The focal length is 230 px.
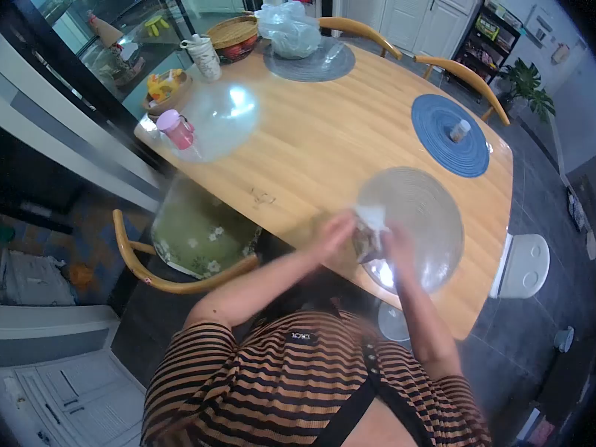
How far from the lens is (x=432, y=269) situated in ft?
1.765

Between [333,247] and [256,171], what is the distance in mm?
333

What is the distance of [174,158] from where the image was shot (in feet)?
2.055

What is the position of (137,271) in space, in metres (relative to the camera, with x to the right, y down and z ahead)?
(-0.465, 0.139, 0.540)

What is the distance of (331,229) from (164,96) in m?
0.733

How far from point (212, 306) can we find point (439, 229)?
58.1 centimetres

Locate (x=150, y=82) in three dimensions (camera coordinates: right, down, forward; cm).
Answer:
(-50.0, -49.1, 55.8)

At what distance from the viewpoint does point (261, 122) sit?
2.076 feet

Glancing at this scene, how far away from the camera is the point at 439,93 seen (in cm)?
66.7

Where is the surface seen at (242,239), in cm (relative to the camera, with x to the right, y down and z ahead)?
(-21.4, 6.1, 87.0)

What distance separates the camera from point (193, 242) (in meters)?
0.864

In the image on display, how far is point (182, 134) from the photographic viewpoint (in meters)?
0.627

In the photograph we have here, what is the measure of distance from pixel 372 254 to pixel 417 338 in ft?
0.606

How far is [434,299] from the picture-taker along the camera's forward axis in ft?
1.692

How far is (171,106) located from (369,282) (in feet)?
2.745

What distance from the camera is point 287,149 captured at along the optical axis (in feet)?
1.992

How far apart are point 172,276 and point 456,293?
1.275m

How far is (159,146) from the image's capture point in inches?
24.94
